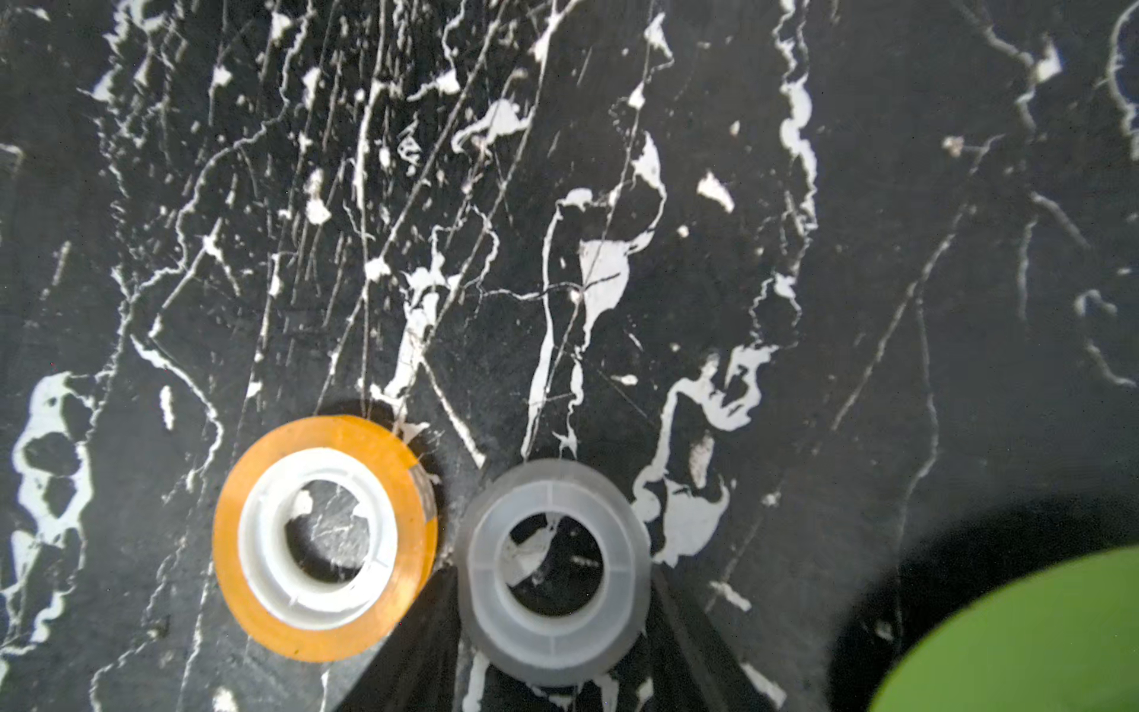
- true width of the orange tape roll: 6 centimetres
